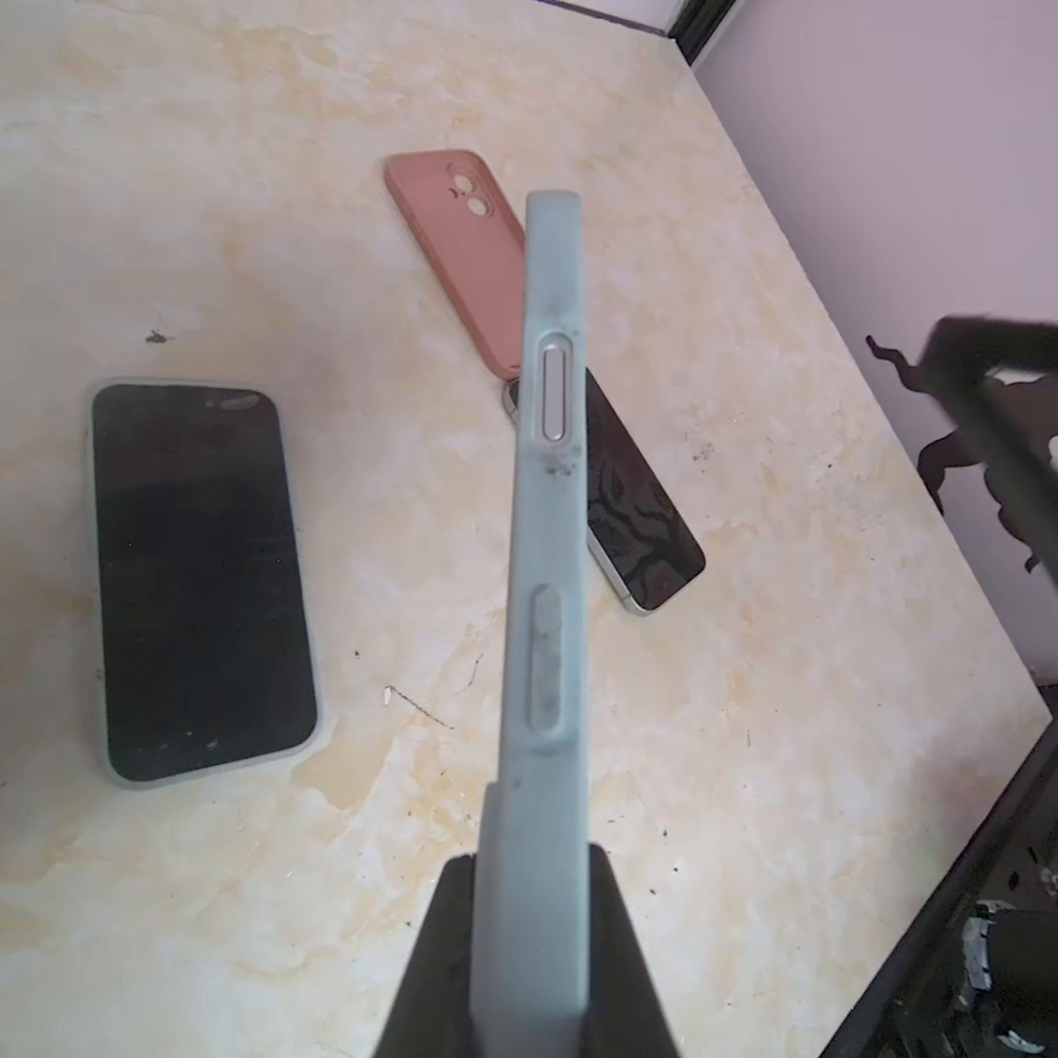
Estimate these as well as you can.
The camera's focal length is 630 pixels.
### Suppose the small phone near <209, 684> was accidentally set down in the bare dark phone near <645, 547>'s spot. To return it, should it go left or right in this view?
Left

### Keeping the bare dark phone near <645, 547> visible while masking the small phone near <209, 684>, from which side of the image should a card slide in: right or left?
Left

